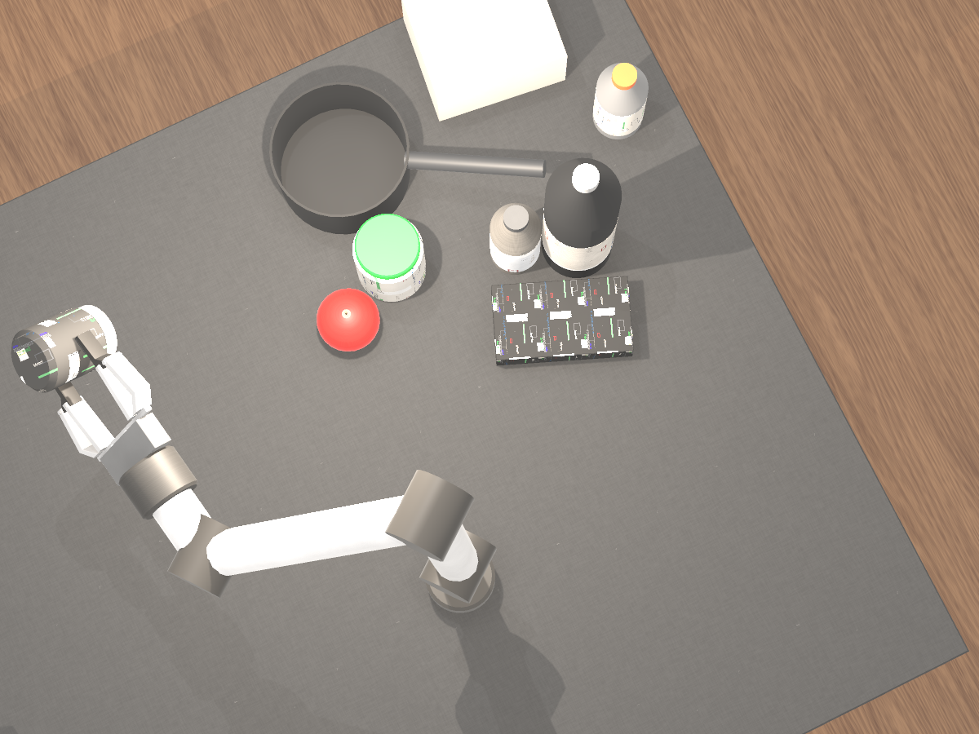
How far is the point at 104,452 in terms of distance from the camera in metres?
2.488

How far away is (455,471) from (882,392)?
957 millimetres

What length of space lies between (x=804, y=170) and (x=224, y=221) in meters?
1.093

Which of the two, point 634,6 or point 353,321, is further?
point 634,6

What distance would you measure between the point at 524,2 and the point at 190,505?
794 mm

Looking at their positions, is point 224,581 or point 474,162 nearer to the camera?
point 224,581

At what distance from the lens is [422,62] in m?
2.842

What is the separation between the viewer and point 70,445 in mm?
2813

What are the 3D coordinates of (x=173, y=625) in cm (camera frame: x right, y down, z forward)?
(-38.1, 31.3, 277.1)

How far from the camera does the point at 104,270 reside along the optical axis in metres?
2.854

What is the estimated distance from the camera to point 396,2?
363.1 centimetres

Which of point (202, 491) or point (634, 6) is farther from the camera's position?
point (634, 6)

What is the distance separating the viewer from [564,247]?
8.901 feet

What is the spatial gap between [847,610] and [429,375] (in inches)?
22.92

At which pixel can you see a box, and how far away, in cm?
(562, 320), 280.4 cm

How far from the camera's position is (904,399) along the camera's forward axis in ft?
11.510

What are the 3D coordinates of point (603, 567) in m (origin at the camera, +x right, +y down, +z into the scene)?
(0.138, 0.243, 2.783)

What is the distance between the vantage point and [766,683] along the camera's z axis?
9.041ft
